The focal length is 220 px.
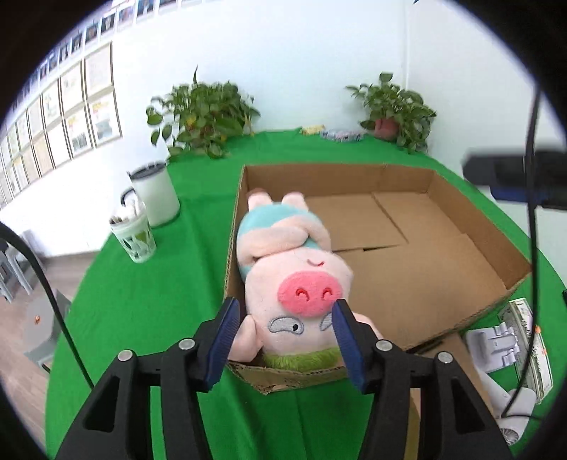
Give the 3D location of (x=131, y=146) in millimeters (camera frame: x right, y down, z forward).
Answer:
(-918, -592, 956)

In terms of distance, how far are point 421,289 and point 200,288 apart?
0.992 ft

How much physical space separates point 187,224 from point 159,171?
0.397ft

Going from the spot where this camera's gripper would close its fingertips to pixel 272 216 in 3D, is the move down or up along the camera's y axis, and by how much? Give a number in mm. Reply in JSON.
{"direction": "up", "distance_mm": 62}

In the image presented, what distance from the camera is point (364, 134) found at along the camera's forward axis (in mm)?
1062

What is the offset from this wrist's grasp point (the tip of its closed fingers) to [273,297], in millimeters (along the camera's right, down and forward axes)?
(-8, -1, 10)

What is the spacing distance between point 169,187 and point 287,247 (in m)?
0.34

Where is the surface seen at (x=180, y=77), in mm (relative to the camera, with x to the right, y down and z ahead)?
(-546, -872, 773)

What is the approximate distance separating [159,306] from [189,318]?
5.1 cm

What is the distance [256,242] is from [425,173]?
1.576 ft

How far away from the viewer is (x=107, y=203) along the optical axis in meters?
1.15

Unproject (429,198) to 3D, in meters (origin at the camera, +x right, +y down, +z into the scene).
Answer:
(0.359, -0.117, 0.448)

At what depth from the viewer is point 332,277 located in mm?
145

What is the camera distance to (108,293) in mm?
251

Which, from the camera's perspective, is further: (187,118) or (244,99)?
(244,99)

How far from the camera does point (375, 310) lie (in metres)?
0.24

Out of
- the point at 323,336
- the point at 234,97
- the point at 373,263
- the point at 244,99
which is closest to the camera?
the point at 323,336

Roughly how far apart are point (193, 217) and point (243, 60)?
943mm

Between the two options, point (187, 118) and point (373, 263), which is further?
point (187, 118)

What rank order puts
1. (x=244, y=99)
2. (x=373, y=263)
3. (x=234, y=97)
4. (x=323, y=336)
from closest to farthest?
(x=323, y=336)
(x=373, y=263)
(x=234, y=97)
(x=244, y=99)

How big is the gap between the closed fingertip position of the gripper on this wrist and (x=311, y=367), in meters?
0.06

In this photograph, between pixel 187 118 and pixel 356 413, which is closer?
pixel 356 413

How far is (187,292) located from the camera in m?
0.26

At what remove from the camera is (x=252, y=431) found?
0.455 feet

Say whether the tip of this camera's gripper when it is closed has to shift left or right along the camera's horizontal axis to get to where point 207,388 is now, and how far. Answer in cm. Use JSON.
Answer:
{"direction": "left", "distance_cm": 2.6}

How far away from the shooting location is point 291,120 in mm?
1028

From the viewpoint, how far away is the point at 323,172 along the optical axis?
41.7 cm
